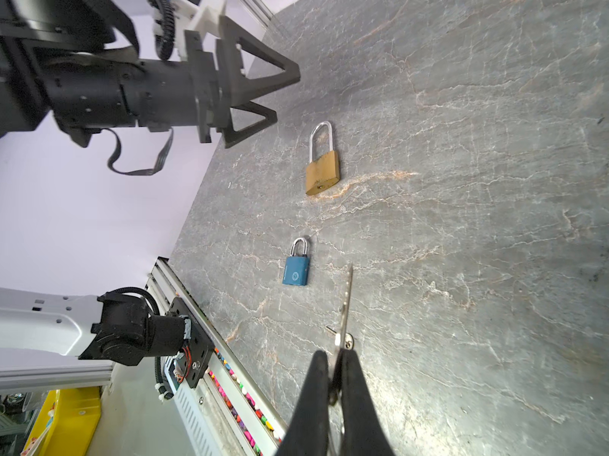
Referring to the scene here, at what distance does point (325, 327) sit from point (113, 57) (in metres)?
0.314

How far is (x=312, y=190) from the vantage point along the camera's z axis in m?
0.365

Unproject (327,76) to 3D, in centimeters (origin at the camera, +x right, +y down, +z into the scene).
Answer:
(4.2, -25.3, 44.6)

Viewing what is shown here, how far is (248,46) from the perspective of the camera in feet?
0.789

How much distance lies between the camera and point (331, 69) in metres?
0.441

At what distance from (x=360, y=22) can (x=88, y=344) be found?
0.616m

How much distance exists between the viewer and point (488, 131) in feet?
0.744

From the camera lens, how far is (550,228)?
0.578 feet

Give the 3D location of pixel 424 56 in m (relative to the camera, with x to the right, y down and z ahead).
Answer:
(0.153, -0.205, 0.307)

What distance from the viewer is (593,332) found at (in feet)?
0.487

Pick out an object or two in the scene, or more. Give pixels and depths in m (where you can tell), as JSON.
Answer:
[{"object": "small blue padlock", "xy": [297, 270], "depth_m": 0.339}, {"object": "key", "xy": [346, 304]}]

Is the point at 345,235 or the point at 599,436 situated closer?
the point at 599,436

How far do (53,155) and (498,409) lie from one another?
2.689ft

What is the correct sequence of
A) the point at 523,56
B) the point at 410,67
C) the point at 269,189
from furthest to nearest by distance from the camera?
the point at 269,189 → the point at 410,67 → the point at 523,56

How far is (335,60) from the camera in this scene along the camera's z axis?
0.442 meters

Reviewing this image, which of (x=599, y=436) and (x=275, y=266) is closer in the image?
(x=599, y=436)

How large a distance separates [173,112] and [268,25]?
0.671 meters

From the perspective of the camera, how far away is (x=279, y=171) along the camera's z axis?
0.463 metres
